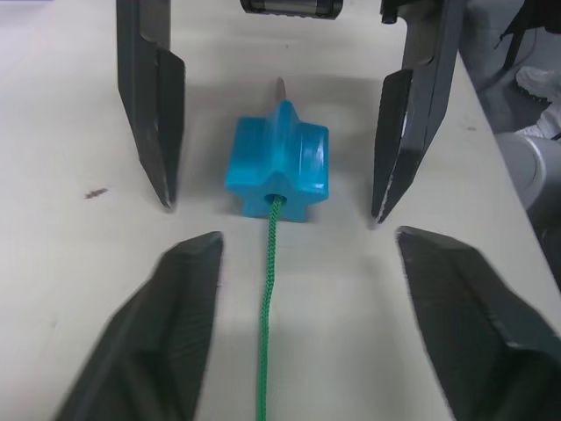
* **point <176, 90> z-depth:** 12.2 centimetres.
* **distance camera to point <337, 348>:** 10.7 centimetres.
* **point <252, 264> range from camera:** 12.3 centimetres.
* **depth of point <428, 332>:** 8.3 centimetres.
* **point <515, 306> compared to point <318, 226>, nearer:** Point <515, 306>.
